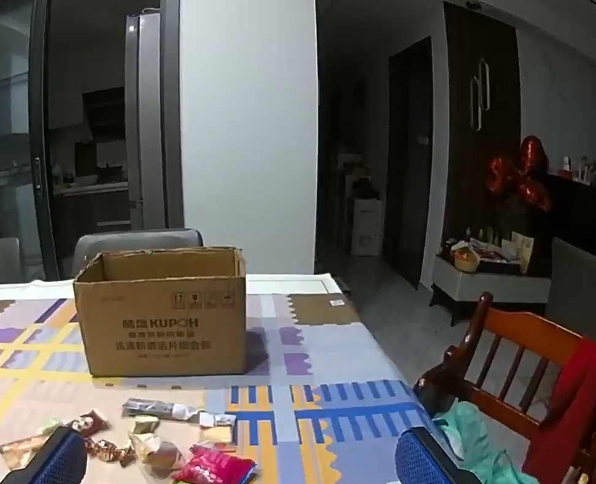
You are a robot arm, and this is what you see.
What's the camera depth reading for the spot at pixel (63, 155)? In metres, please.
~3.49 m
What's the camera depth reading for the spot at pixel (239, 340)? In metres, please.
~0.49 m
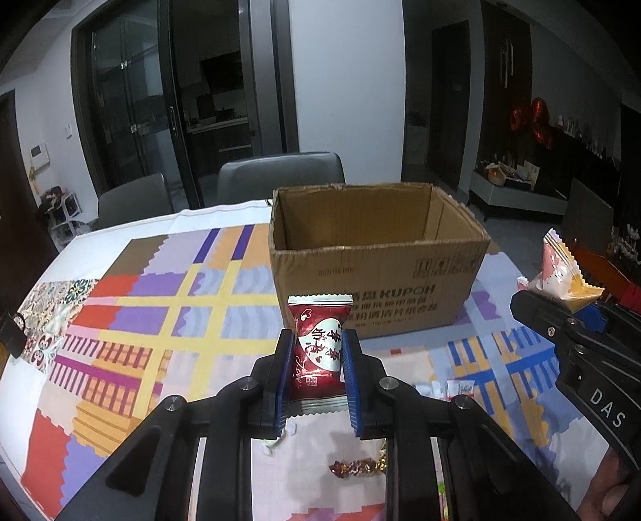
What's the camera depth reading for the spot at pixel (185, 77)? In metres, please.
~2.40 m
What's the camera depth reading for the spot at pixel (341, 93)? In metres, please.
~1.09 m
